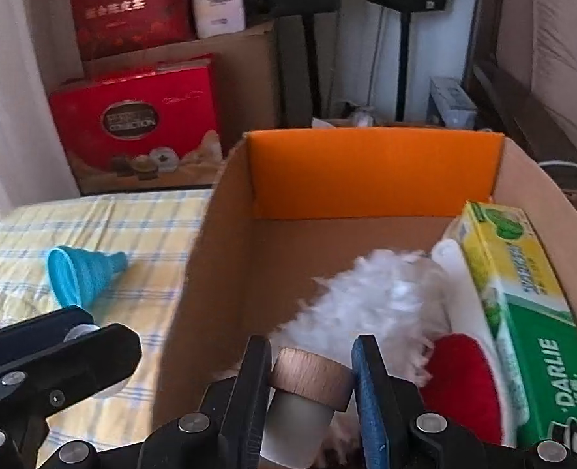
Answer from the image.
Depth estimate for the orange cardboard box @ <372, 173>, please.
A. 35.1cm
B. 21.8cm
A
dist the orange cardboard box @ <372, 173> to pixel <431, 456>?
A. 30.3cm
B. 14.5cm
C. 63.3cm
A
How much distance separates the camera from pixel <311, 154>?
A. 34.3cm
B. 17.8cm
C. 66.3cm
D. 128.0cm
A
